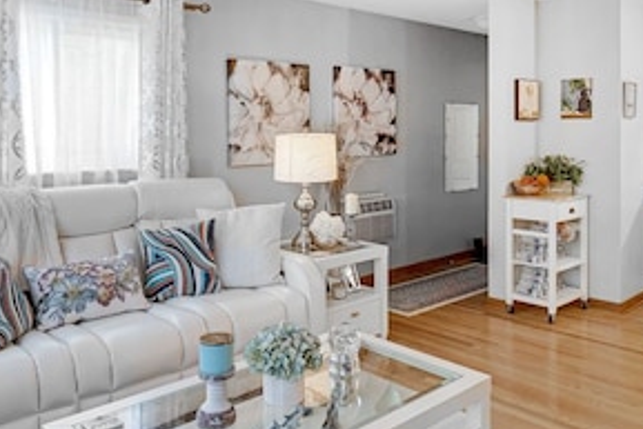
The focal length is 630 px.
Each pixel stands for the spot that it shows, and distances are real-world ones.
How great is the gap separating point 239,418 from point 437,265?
4.41 metres

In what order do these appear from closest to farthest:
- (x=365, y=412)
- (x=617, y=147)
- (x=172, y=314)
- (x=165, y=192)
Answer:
(x=365, y=412)
(x=172, y=314)
(x=165, y=192)
(x=617, y=147)

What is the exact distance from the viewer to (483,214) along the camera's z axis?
6865 millimetres

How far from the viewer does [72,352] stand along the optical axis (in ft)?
8.51

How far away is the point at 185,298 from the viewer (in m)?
3.24

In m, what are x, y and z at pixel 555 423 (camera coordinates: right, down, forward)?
(1.09, 0.97, 2.99)

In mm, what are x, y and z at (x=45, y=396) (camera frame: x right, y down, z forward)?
(-1079, 709, 2500)

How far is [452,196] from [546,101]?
162 centimetres

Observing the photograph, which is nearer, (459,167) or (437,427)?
(437,427)

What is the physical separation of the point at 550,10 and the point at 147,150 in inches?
131

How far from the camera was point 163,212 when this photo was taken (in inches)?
142

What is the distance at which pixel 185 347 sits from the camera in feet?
9.50

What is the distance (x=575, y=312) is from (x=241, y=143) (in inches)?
109

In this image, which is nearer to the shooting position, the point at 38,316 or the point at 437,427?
the point at 437,427

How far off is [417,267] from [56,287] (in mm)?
3856

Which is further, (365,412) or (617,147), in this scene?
(617,147)

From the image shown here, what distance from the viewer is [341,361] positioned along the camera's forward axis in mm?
2161

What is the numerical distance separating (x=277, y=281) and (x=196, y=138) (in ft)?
4.28

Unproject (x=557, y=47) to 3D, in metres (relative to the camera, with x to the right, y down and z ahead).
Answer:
(1.88, -1.33, 4.97)

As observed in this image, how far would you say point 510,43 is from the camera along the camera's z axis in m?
4.84

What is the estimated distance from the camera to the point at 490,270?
5.12 metres

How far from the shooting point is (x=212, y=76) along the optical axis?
433cm

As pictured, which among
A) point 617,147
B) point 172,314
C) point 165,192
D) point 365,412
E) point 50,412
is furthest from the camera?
point 617,147
